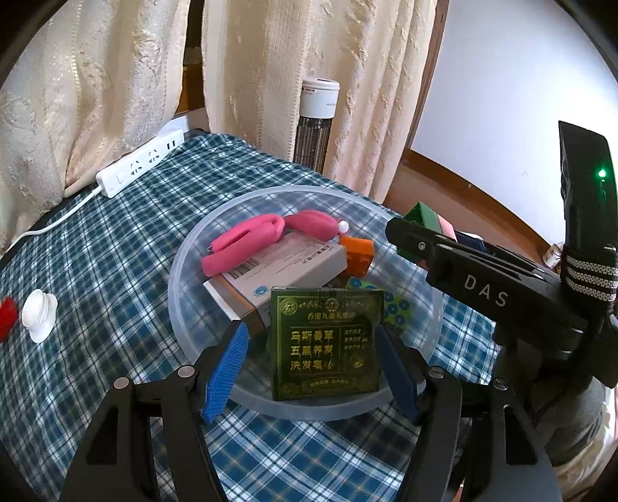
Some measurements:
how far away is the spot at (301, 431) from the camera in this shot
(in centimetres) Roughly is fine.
13 cm
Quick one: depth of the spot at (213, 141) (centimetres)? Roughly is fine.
39 cm
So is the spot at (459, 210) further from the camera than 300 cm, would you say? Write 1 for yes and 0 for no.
0
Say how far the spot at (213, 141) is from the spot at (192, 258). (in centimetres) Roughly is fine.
32 cm
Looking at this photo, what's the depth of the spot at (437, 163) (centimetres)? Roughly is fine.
205 cm
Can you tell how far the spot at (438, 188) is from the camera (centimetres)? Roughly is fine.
197 cm
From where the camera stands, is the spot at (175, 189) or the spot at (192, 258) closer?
the spot at (192, 258)
